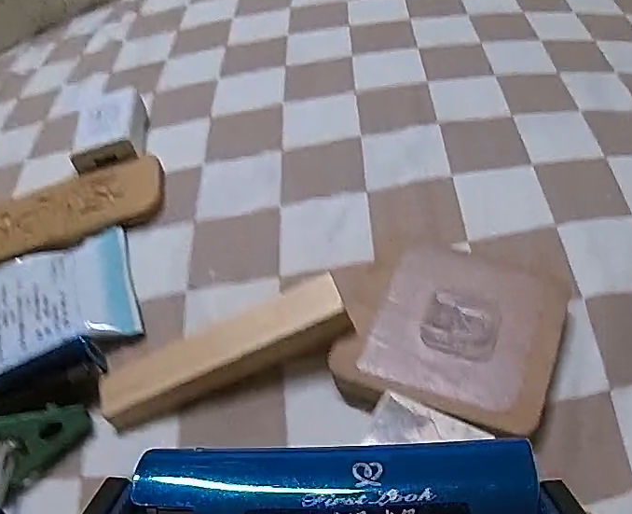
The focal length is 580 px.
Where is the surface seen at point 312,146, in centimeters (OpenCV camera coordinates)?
(-0.2, -5.4, 27.8)

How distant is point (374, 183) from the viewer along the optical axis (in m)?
0.26

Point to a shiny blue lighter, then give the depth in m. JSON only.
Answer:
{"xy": [340, 497], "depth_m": 0.096}

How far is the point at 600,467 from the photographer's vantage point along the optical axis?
16.5 cm

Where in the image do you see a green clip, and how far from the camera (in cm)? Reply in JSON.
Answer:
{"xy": [22, 426], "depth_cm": 18.8}

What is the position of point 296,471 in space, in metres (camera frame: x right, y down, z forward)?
(-0.004, 0.039, 0.100)

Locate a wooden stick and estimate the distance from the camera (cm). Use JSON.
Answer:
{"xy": [229, 351], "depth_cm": 19.4}

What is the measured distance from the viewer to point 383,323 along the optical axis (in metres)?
0.20

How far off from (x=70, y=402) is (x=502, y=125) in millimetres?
233

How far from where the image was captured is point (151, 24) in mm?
389

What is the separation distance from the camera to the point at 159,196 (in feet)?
0.87

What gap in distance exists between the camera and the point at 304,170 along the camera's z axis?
0.27m

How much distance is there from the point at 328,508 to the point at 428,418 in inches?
3.21

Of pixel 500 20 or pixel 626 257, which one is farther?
pixel 500 20

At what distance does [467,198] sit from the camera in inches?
9.65

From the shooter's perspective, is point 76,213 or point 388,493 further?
point 76,213

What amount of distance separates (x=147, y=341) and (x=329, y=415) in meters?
0.08

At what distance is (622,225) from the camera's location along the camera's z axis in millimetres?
226

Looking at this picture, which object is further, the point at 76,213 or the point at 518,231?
the point at 76,213

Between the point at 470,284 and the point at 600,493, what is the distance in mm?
86

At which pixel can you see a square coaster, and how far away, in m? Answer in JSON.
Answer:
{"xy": [457, 336], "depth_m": 0.190}
